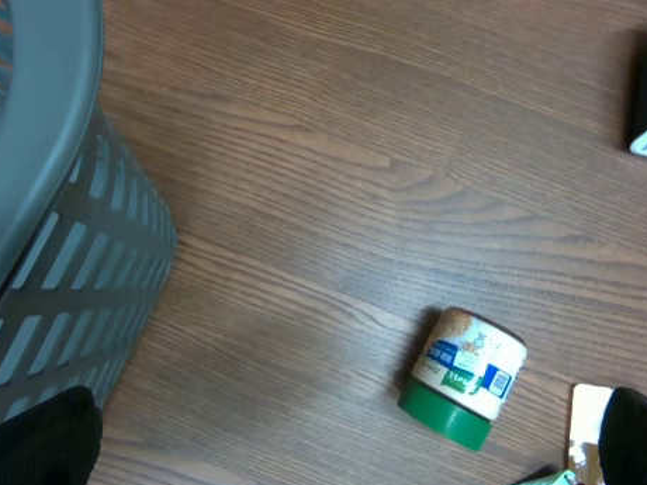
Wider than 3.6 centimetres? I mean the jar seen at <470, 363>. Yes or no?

Yes.

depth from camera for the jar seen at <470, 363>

Approximately 0.308 metres.

